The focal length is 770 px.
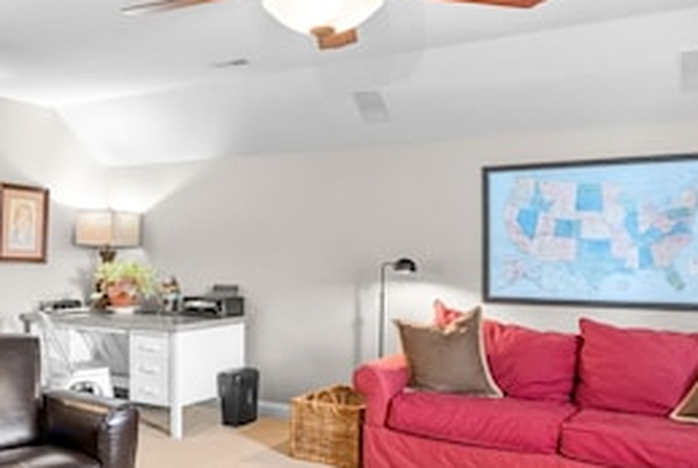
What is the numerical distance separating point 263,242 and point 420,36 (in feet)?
7.31

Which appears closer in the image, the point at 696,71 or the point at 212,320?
the point at 696,71

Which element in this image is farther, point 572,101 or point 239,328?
point 239,328

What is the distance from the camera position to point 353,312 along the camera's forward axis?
554 centimetres

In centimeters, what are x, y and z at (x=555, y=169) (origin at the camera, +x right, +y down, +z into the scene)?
(121, -39, 490)

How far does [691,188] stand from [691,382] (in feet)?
3.66

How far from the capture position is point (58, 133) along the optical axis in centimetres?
600

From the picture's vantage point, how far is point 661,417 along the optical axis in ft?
13.1

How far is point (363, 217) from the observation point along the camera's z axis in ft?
18.1

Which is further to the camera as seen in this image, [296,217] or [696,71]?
[296,217]

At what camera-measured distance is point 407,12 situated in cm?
390

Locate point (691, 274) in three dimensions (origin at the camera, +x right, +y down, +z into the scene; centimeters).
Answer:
(184, 23, 457)

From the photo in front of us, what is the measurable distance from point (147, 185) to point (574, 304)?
11.5 ft

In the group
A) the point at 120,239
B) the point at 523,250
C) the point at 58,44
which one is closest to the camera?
the point at 58,44

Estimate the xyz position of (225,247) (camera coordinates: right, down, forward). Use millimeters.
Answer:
(-1008, 109, 6034)

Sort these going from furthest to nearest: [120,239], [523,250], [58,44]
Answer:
[120,239] > [523,250] > [58,44]

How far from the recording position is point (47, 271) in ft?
19.2

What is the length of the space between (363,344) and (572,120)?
79.3 inches

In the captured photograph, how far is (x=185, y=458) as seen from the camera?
4.52 metres

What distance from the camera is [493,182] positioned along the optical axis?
5.09 metres

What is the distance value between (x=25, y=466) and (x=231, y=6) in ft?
7.45

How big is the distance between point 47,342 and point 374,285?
234 cm

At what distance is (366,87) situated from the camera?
197 inches
